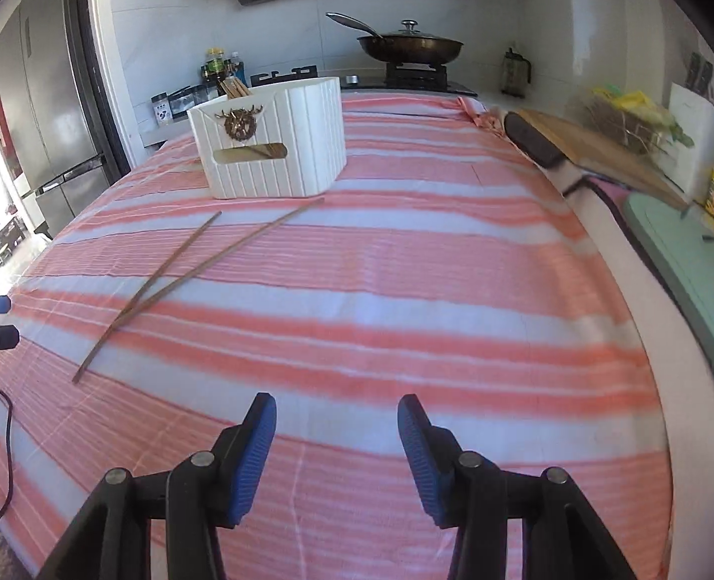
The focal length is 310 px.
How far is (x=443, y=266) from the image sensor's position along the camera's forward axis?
0.755ft

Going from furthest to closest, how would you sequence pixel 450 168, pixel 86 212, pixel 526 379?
1. pixel 86 212
2. pixel 450 168
3. pixel 526 379

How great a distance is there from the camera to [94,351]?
180mm

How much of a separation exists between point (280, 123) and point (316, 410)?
26.3 centimetres

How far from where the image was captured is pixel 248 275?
233 mm

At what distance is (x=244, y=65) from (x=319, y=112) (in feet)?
3.887

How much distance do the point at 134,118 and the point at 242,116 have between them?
2.652ft

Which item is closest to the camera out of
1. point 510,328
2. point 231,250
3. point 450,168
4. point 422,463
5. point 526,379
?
point 422,463

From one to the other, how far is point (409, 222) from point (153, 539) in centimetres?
30.4

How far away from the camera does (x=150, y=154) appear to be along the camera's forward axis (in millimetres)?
779

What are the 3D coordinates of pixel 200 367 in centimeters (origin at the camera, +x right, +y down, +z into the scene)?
(-9.8, 4.8, 17.2)

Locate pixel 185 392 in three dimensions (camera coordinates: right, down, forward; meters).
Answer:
(-0.103, 0.061, 0.158)

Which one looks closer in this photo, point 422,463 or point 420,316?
point 422,463

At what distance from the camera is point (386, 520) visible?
0.353ft

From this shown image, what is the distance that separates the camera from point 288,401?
0.156m

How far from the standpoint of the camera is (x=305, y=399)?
157mm

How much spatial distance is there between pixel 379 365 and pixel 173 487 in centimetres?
13.1

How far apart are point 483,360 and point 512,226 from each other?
0.522ft

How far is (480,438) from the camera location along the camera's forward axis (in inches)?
5.29

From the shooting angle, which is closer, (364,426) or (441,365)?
(364,426)

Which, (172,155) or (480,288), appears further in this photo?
(172,155)

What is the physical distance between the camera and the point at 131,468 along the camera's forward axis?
0.385 feet

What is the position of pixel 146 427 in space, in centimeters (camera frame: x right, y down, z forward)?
(-12.6, 8.0, 13.8)
